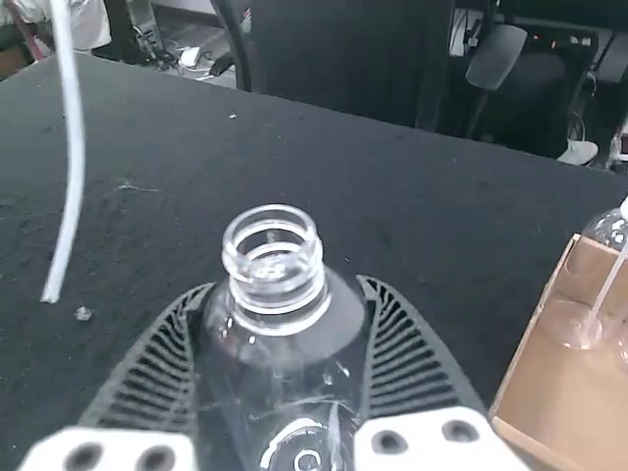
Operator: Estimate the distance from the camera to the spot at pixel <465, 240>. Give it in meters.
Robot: 0.344 metres
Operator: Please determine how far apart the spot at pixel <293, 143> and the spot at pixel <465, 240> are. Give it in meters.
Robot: 0.189 metres
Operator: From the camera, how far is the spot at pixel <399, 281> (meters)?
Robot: 0.320 metres
